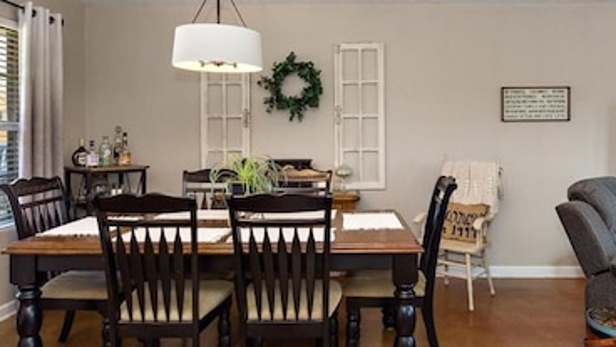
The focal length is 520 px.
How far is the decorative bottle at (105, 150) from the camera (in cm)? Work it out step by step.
Edge pixels: (104, 135), (107, 166)
Actual span ≈ 26.0 cm
Span in pixels = sqrt((107 - 104)^2 + (166 - 135)^2) = 31 px
Depth = focal length * actual span / span in pixels = 520 * 26.0 / 31 = 436.1 cm
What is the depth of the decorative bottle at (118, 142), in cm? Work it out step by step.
Edge pixels: (119, 125), (119, 164)
Actual span ≈ 35.0 cm
Span in pixels = 164 - 125 = 39 px
Depth = focal length * actual span / span in pixels = 520 * 35.0 / 39 = 466.7 cm
